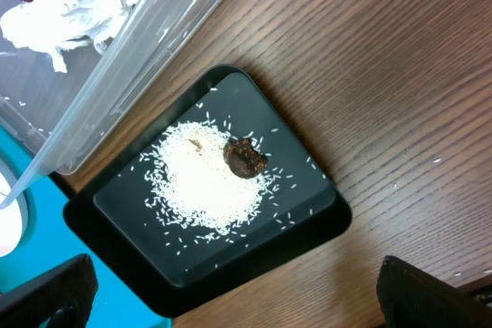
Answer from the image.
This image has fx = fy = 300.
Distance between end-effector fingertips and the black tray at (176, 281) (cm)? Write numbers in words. thirty-two centimetres
